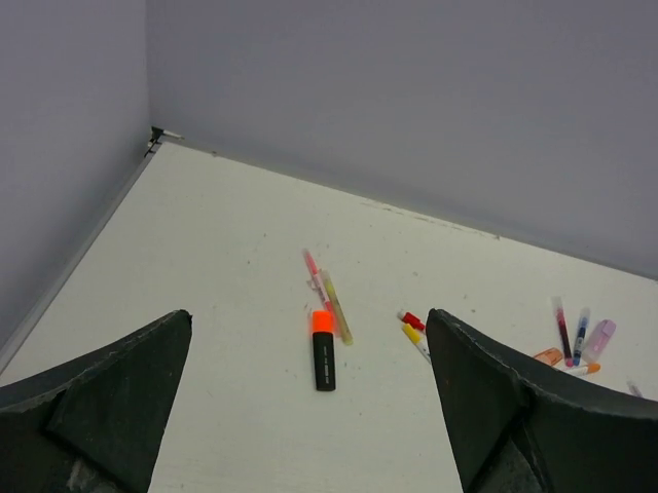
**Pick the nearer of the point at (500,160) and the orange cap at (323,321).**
the orange cap at (323,321)

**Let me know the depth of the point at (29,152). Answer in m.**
~0.419 meters

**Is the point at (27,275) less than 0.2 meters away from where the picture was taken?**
no

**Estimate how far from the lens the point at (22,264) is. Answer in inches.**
~18.0 inches

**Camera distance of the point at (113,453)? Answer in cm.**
~9.2 centimeters

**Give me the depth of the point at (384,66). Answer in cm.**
~61.3 centimeters

